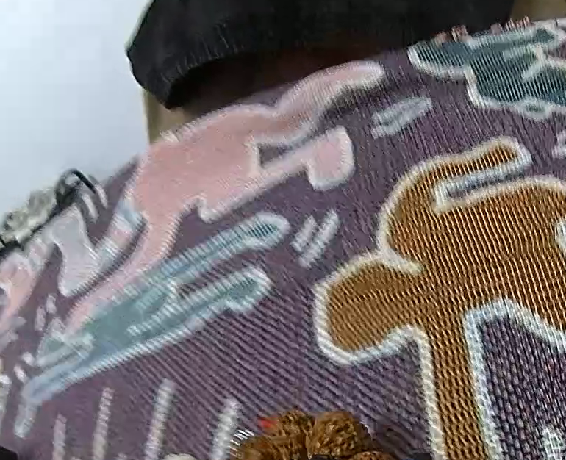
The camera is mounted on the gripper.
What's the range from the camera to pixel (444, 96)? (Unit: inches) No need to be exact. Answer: 10 in from the camera.
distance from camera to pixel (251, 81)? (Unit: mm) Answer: About 513 mm.
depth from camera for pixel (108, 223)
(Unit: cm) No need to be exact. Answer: The depth is 37 cm.
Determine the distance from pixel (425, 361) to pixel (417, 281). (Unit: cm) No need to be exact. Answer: Around 4 cm.
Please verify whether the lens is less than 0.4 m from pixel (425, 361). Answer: Yes
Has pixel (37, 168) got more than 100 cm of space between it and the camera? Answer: Yes
